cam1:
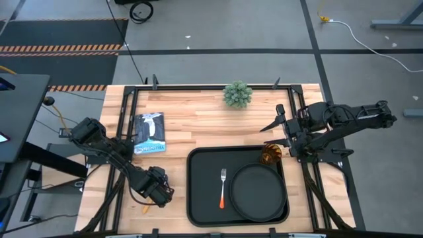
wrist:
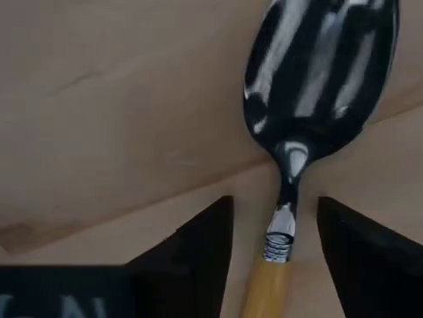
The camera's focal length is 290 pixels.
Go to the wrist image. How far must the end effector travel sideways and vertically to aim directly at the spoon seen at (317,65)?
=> Right 8 mm, up 53 mm.
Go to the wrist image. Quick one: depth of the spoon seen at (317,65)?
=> 82 mm.
